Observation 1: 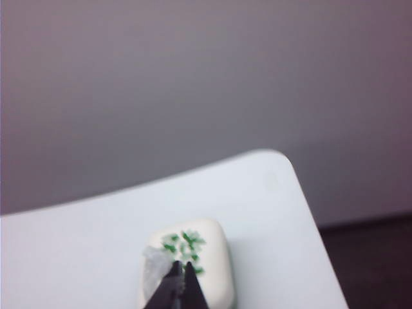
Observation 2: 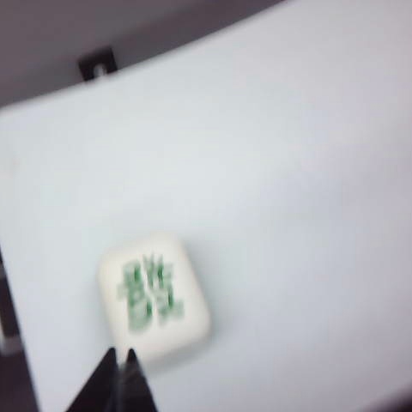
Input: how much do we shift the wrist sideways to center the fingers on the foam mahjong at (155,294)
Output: Probably 0.005 m to the right.
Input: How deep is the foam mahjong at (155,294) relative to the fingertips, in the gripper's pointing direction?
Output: About 0.189 m, forward only.
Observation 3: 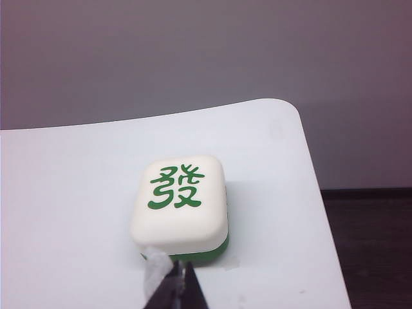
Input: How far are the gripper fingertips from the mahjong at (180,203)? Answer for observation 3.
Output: 0.162 m.
